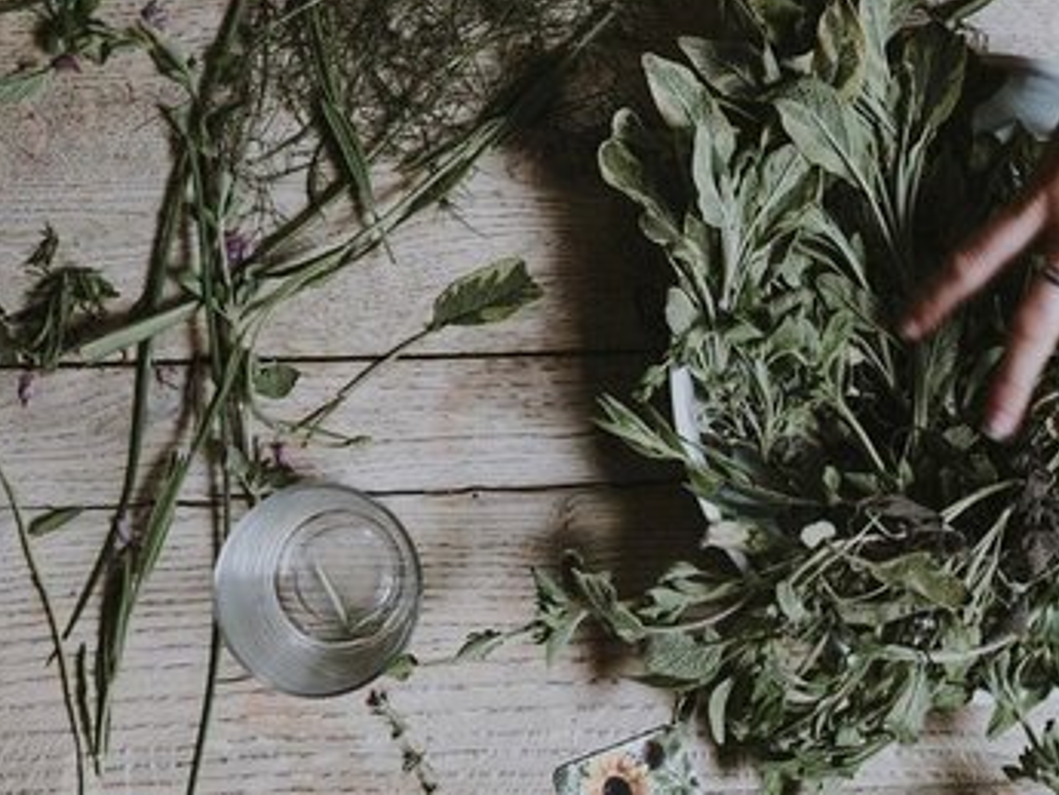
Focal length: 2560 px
the glass tumbler distance to camera: 112.1cm.
viewer distance to the point at (710, 354): 104.5cm.
camera range to the point at (572, 434): 112.8cm.
range to the point at (161, 443): 112.5cm.
estimated depth of the point at (155, 486): 112.2cm.
